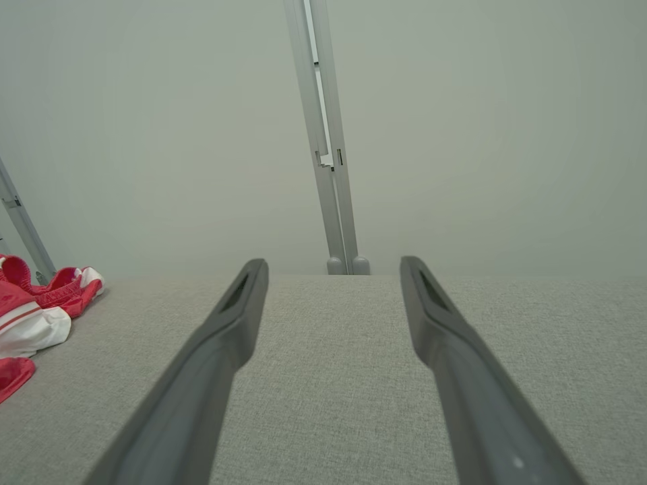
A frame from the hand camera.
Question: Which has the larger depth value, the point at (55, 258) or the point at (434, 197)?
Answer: The point at (55, 258)

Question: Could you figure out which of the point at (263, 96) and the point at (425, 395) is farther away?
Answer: The point at (263, 96)

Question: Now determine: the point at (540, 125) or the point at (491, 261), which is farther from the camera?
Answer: The point at (491, 261)

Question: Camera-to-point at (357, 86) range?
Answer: Around 66.5 centimetres

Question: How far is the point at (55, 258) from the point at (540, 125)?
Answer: Around 146.2 centimetres

